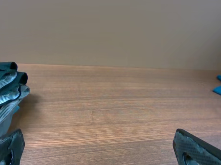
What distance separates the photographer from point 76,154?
272mm

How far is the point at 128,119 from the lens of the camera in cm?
38.1

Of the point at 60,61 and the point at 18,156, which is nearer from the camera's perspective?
the point at 18,156

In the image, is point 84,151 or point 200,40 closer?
point 84,151

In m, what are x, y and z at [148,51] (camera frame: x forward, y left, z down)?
(0.655, -0.155, -0.129)

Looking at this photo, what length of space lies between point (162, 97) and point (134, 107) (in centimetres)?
12.0

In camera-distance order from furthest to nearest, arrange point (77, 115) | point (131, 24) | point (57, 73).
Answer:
1. point (131, 24)
2. point (57, 73)
3. point (77, 115)

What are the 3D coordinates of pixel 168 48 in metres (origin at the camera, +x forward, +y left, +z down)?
(0.670, -0.243, -0.143)

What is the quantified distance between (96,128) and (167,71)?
481mm

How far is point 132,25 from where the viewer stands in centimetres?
57.9

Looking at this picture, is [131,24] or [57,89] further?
[131,24]

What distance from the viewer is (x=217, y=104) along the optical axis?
0.514m

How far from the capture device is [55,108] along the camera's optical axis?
1.206 feet

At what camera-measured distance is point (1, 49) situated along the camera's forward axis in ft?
1.674

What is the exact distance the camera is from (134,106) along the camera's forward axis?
16.87 inches

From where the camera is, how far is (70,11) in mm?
503

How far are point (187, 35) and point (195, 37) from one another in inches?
1.67

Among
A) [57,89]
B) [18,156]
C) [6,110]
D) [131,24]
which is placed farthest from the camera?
[131,24]

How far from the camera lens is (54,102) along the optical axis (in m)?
0.385

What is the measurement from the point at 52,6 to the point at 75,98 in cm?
30.9

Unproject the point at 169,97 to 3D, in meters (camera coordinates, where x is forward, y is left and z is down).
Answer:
(0.504, -0.185, 0.047)

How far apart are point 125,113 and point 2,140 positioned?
0.340 m

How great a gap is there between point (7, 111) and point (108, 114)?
0.216 meters
